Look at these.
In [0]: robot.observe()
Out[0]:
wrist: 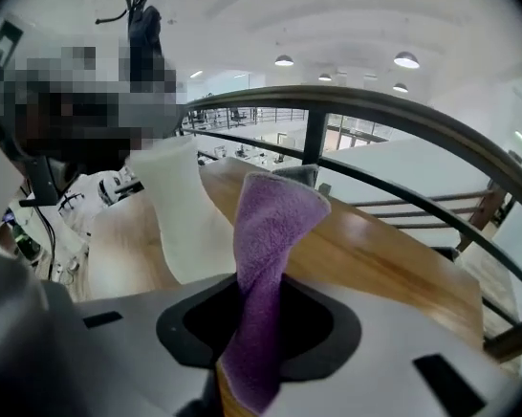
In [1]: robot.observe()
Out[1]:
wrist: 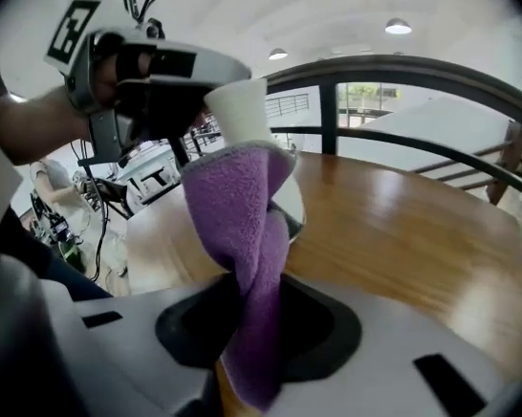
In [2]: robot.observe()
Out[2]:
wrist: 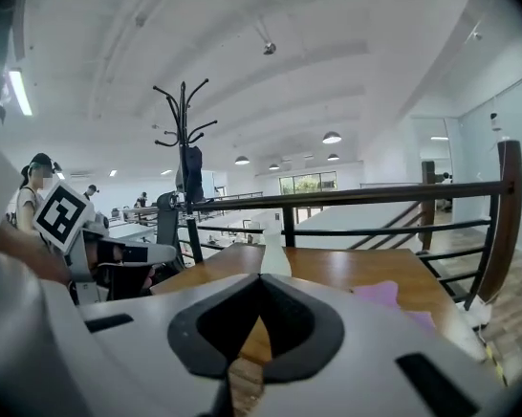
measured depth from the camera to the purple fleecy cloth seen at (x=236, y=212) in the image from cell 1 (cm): 8.9
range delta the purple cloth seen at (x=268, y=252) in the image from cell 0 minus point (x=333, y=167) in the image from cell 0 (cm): -35.2
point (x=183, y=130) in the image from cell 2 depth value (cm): 63.1
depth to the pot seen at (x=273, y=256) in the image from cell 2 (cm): 43.8
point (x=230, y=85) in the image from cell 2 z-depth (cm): 273.8
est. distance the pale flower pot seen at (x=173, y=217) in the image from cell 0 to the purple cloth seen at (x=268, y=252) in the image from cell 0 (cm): 8.4
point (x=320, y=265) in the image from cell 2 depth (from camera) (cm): 55.9
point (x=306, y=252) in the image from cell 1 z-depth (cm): 19.8
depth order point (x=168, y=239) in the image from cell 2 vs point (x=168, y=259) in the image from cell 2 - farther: point (x=168, y=239) in the image from cell 2
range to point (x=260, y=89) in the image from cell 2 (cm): 296.4
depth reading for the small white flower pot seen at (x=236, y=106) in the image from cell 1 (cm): 9.3
